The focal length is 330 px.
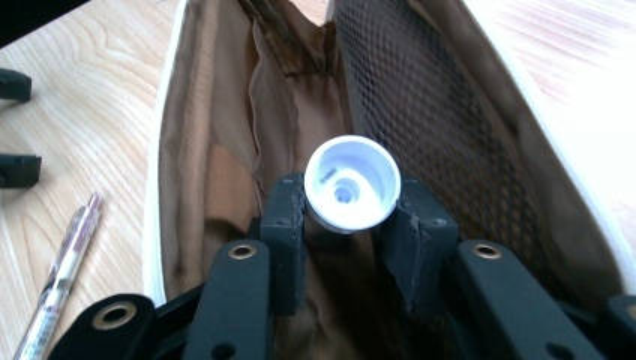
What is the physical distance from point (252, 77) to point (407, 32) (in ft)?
0.240

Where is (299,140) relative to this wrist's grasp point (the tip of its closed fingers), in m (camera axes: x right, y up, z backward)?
(-0.020, 0.031, -0.091)

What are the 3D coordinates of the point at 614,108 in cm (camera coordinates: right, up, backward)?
(18.0, 4.3, -19.7)

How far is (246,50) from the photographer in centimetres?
16.5

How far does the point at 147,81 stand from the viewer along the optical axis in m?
0.262

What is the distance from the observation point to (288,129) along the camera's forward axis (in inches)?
7.42

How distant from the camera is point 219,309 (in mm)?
52

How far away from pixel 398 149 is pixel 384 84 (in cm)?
2.7

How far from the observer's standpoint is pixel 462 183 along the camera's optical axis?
10.3 cm

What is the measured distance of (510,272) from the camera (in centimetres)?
6.0

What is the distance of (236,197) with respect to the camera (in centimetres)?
8.7

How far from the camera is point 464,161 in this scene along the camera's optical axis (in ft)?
0.337

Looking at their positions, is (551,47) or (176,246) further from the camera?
(551,47)

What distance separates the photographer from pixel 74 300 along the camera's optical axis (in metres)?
0.176

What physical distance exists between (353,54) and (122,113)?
0.191 metres

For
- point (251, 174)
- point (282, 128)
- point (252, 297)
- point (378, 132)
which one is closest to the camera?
point (252, 297)

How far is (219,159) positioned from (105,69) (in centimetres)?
25.5

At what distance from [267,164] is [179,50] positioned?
0.188 ft

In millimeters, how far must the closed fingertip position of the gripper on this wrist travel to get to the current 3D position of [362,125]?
47

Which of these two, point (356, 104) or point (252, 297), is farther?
point (356, 104)

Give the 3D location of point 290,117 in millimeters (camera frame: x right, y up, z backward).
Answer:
(-16, 37, -195)

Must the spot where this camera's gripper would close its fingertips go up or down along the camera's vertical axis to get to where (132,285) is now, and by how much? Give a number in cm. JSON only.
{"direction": "down", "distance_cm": 5.1}

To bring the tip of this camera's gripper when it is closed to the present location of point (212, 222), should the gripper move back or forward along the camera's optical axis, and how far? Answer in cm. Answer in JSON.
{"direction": "back", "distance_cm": 3.1}

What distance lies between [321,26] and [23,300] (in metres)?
0.228

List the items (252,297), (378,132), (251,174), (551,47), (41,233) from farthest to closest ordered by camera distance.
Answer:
(551,47), (41,233), (378,132), (251,174), (252,297)

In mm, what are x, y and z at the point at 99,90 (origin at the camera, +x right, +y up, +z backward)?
(-178, 73, -264)

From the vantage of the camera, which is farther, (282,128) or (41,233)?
(41,233)
